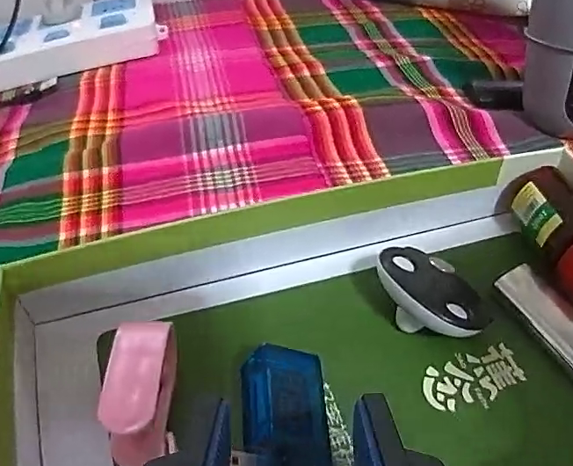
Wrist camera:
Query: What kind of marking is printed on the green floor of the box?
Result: White stylised characters
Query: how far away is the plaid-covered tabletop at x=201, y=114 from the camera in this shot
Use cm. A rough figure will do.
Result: around 29 centimetres
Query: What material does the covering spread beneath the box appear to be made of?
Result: Woven fabric
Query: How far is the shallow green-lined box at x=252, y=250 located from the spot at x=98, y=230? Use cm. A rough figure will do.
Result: around 8 centimetres
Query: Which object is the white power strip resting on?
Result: The colourful tablecloth
